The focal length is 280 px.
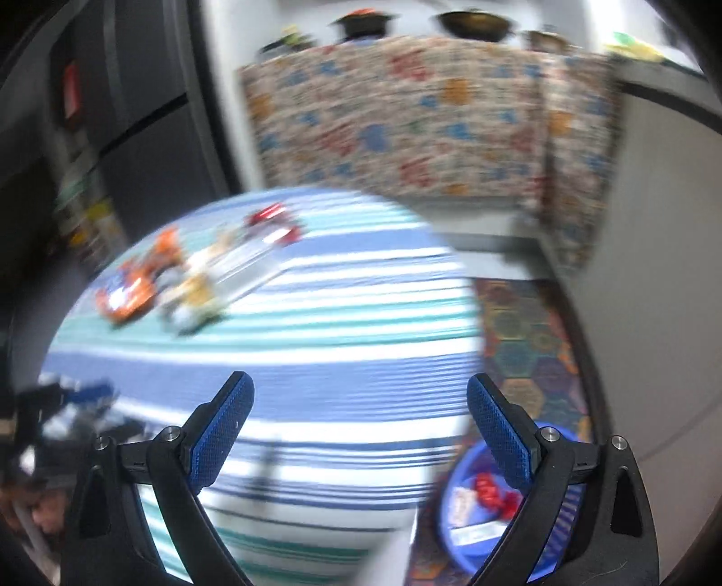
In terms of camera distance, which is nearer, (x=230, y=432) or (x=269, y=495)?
(x=230, y=432)

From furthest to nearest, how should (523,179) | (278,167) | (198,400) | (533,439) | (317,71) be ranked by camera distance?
(278,167) > (523,179) > (317,71) > (198,400) > (533,439)

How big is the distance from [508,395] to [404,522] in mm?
617

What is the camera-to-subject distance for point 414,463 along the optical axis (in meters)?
0.153

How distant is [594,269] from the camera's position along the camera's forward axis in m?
0.534

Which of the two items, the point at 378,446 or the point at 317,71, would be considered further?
the point at 317,71

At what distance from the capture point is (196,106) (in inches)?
26.41

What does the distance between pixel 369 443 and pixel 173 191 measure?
1244mm

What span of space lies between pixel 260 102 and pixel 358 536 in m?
1.035

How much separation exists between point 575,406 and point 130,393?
0.905 m

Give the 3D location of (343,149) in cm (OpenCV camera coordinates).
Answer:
(-5.0, -47.9, 80.8)

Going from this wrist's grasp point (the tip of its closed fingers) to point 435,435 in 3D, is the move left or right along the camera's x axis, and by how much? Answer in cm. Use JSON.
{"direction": "right", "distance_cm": 5.0}

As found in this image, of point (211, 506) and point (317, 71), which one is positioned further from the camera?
point (317, 71)

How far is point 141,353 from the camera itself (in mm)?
241

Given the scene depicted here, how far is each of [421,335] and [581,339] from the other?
27.98 inches

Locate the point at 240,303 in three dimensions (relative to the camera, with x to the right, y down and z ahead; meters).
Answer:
(-0.129, 0.006, 0.286)

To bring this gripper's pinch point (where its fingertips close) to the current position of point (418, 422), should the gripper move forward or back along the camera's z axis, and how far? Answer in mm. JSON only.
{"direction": "forward", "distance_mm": 46}

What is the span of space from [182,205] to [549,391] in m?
1.493

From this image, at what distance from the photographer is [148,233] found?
1139 millimetres

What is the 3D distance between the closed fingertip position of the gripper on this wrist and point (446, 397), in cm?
9.2

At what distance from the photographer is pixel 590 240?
20.97 inches

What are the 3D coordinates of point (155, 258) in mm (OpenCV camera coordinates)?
(-294, -57, 321)

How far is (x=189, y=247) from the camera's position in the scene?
0.410 meters

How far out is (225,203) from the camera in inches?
21.15

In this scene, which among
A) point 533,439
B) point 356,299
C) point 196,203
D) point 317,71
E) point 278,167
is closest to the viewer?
point 533,439

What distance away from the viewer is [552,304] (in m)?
0.805

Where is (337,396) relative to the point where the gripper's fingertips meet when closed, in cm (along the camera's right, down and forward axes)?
(-1.7, 3.7, 6.7)
